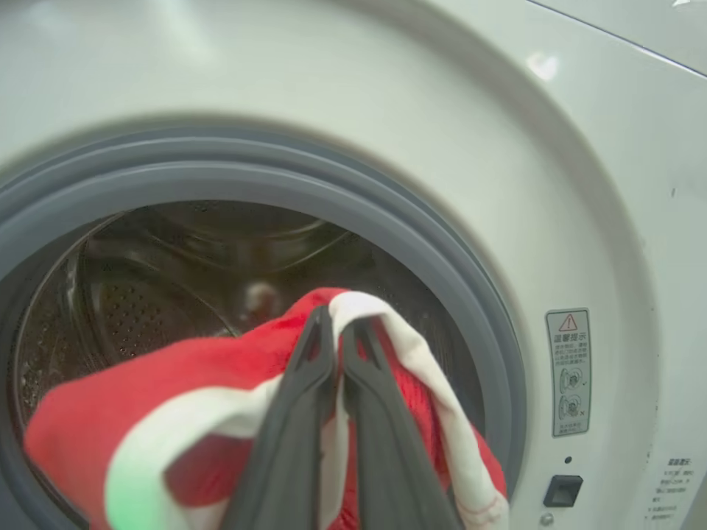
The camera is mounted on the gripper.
The picture puts the point at x=15, y=253 at a depth of 15.2 cm.
The picture puts the point at x=20, y=24 at a depth of 13.2 cm.
The picture puts the point at x=621, y=306 at a depth of 21.0 cm.
The picture puts the point at x=217, y=166 at a depth of 15.5 cm.
The picture puts the point at x=381, y=85 at a depth of 16.2 cm.
The picture puts the point at x=319, y=171 at a depth of 16.6 cm.
